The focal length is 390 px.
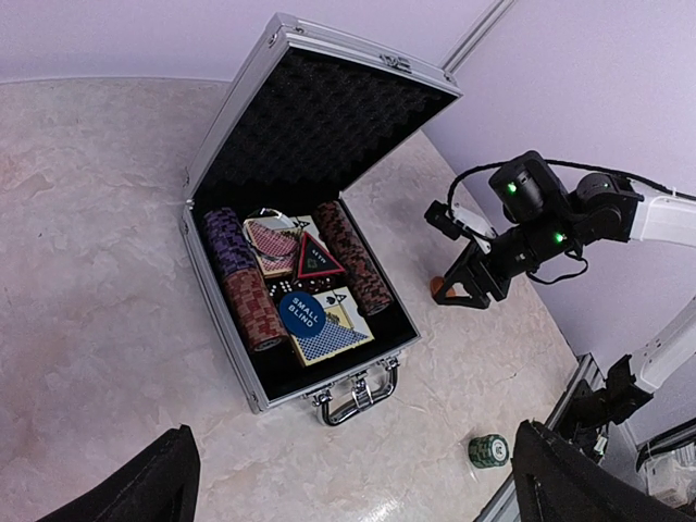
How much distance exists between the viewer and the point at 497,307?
1.996 ft

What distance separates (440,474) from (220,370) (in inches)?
10.19

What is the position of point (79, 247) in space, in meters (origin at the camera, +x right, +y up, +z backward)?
(-0.247, 0.013, -0.294)

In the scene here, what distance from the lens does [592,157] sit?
0.658m

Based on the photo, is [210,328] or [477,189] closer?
[210,328]

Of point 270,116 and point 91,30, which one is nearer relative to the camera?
point 270,116

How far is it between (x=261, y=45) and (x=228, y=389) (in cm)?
27.0

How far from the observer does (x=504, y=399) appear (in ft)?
1.611

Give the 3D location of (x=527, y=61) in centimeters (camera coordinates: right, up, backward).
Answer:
(39.5, 44.2, -70.6)

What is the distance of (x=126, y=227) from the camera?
0.333 metres

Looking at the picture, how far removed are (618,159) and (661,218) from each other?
37.4cm

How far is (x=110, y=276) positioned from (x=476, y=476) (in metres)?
0.447

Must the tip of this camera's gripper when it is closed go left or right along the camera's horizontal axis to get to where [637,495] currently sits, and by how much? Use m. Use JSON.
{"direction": "right", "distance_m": 0.055}

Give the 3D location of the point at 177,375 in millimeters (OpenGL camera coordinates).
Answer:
(-142, -95, -289)

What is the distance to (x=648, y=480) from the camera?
1.950 feet

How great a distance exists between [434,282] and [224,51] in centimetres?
48.1

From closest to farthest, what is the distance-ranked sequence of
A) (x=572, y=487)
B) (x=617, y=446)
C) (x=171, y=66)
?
1. (x=572, y=487)
2. (x=171, y=66)
3. (x=617, y=446)

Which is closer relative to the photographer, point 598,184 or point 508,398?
point 598,184

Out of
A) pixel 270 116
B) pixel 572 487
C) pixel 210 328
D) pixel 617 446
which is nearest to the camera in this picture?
pixel 572 487

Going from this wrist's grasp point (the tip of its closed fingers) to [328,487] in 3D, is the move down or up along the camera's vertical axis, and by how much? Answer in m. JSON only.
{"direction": "down", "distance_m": 0.150}

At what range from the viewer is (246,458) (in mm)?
280

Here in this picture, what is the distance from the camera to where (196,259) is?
342 mm

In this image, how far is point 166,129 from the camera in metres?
0.431

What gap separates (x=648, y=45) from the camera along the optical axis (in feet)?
1.660

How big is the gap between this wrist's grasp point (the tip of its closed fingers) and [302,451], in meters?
0.249

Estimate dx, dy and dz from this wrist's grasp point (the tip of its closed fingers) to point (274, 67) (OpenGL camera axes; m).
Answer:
(-0.048, 0.173, -0.125)

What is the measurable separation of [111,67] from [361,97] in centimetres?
39.8
